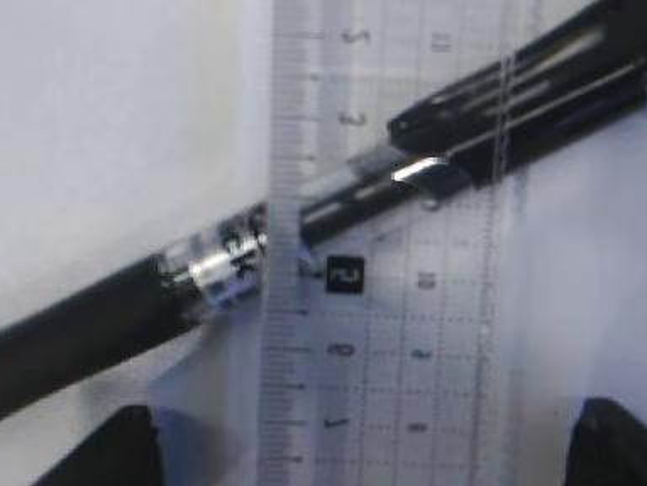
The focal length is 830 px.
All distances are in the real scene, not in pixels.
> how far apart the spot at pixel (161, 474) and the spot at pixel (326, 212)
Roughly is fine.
4 cm.
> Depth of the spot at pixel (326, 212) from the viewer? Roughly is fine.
11 cm.
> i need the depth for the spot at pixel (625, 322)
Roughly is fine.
12 cm.
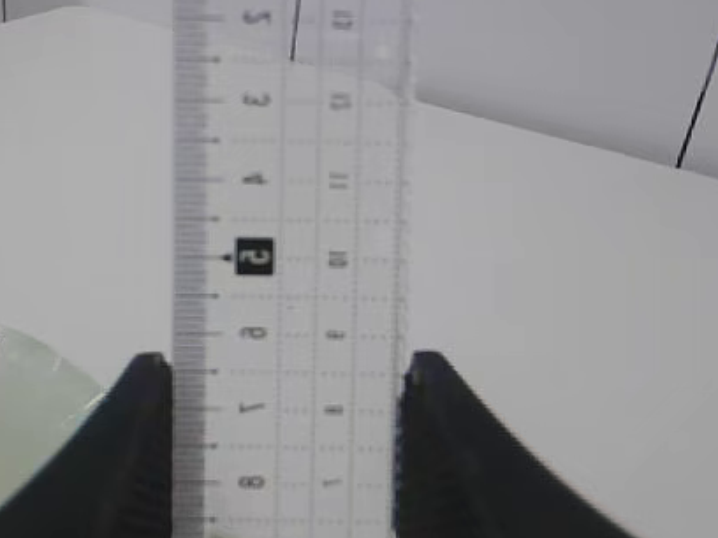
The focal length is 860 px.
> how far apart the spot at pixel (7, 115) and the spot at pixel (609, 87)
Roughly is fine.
54 cm.
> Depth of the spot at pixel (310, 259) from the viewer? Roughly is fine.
11 cm.
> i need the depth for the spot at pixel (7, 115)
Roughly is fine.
70 cm.
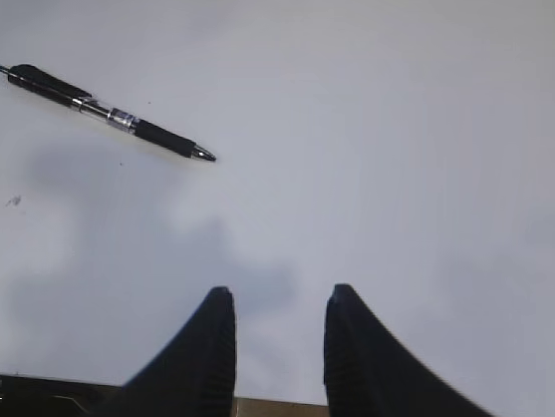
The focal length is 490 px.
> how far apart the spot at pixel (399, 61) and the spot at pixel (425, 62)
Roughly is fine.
2 cm.
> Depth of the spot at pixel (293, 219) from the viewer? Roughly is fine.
33 cm.
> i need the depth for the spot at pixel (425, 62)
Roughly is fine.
38 cm.
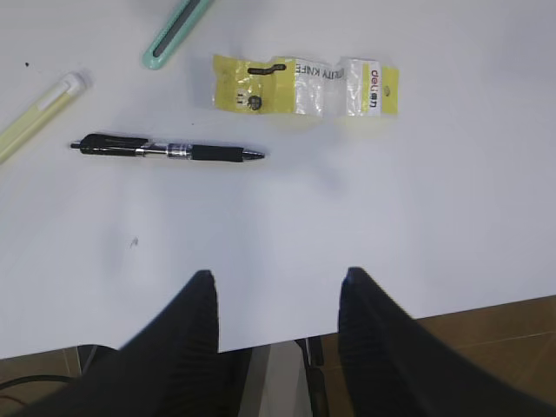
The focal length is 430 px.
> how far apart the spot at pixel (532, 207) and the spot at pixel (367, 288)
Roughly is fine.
26 cm.
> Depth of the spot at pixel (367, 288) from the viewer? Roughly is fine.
10 cm.
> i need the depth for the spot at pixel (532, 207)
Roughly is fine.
31 cm.
